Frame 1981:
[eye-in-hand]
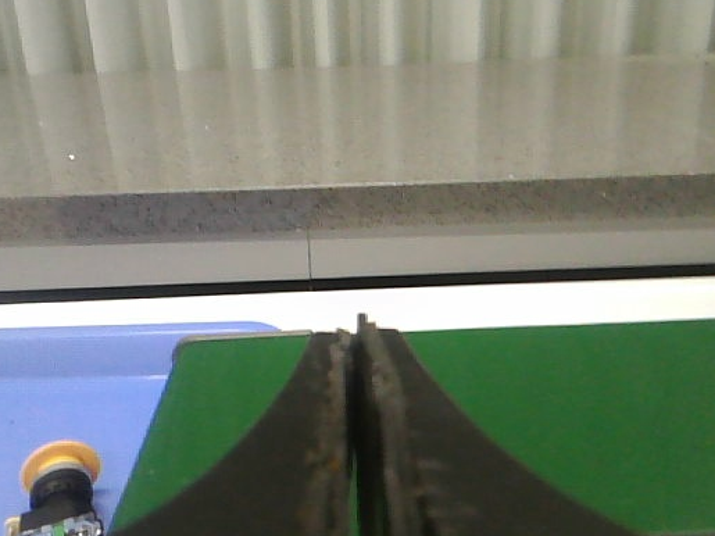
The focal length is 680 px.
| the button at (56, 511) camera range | 33.2 cm |
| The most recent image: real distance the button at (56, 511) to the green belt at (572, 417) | 24.6 cm |
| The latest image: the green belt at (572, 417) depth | 32.4 cm |
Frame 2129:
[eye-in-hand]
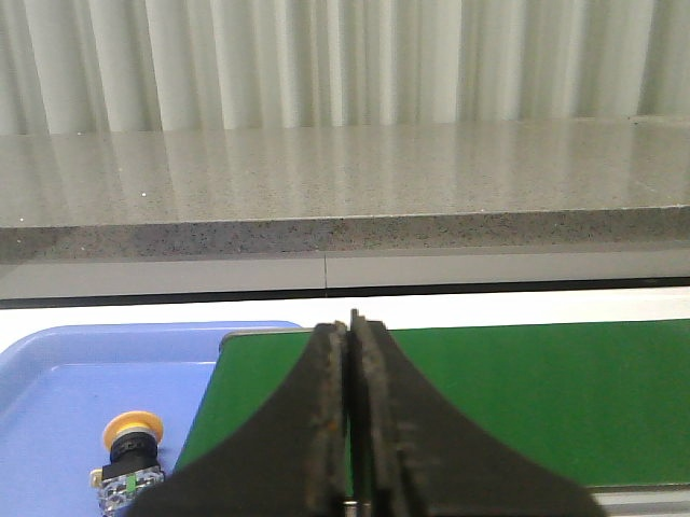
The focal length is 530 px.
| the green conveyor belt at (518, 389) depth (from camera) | 32.5 cm |
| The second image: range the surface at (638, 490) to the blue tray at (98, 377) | 41.2 cm |
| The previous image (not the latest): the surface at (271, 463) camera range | 7.7 cm |
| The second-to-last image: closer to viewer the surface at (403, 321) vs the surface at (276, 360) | The surface at (276, 360) |
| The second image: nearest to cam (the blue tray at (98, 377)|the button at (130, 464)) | The button |
